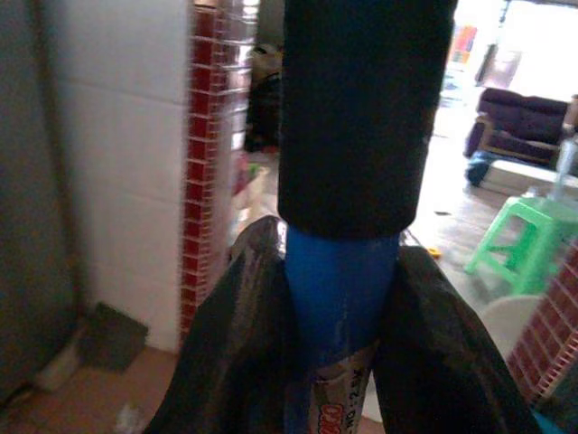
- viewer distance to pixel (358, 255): 6 cm
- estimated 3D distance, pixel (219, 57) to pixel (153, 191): 33 cm
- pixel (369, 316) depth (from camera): 7 cm
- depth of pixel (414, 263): 7 cm
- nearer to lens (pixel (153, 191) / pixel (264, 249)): pixel (264, 249)
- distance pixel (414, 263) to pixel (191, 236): 79 cm
